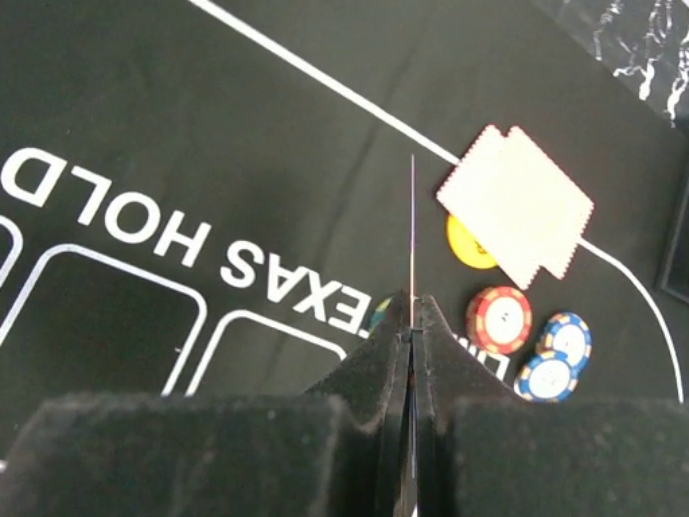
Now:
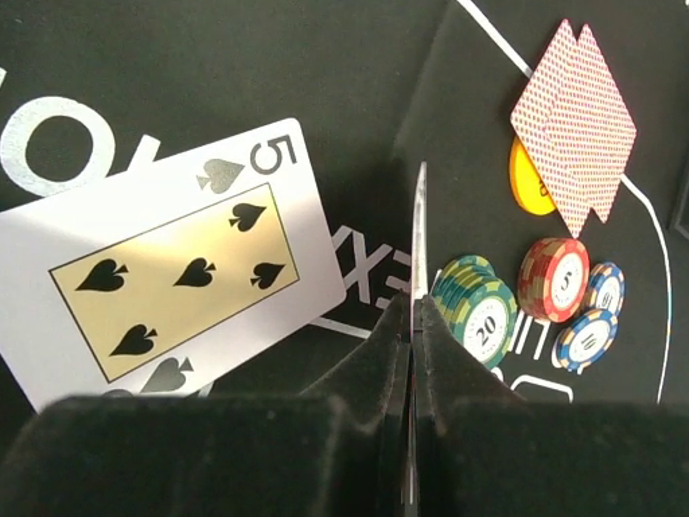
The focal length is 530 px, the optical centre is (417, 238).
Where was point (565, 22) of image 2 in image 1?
[491, 126]
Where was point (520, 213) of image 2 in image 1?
[461, 267]
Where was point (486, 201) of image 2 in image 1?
[425, 256]
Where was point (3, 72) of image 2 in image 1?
[110, 183]
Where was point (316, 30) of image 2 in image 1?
[280, 150]
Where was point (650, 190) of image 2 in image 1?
[624, 255]
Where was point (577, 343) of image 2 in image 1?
[537, 380]
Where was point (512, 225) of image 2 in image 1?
[453, 276]
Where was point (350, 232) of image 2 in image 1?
[307, 271]
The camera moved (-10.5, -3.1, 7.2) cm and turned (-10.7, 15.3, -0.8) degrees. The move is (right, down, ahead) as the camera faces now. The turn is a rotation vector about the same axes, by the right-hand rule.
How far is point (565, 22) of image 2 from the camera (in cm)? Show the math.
Same point in image 1: (491, 126)
Lens distortion: small
Without the rotation = (491, 126) rotated by (10.7, -15.3, 0.8) degrees = (351, 17)
Disparity in x = 351 − 565 = -214 px
Pixels from centre = 351 − 417 = -66 px
Depth = (focal length × move right − pixels from centre × move ahead) ÷ disparity = (530 × (-10.5) − (-66) × 7.2) ÷ (-214) = (-5565 − (-475.2)) ÷ (-214) = -5089.8 ÷ (-214) = 23.8 cm
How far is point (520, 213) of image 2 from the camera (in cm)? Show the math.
Same point in image 1: (461, 267)
Lens distortion: small
Without the rotation = (461, 267) rotated by (10.7, -15.3, 0.8) degrees = (318, 166)
Disparity in x = 318 − 520 = -202 px
Pixels from centre = 318 − 417 = -99 px
Depth = (focal length × move right − pixels from centre × move ahead) ÷ disparity = (530 × (-10.5) − (-99) × 7.2) ÷ (-202) = (-5565 − (-712.8)) ÷ (-202) = -4852.2 ÷ (-202) = 24.0 cm
